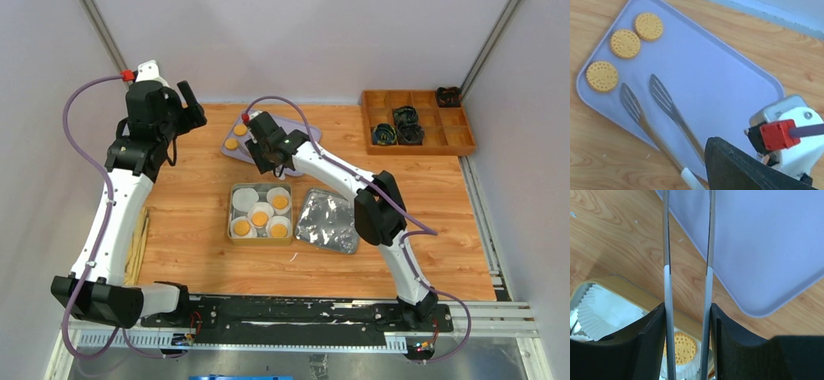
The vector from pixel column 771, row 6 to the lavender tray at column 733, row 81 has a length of 18 centimeters.
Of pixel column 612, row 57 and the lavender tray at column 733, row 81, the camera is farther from the lavender tray at column 733, row 81.
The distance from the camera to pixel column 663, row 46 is 57 centimeters.
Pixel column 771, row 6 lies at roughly 70 centimeters from the camera.
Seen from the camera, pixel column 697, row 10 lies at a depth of 62 centimeters.
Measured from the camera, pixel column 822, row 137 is 29 centimeters away.
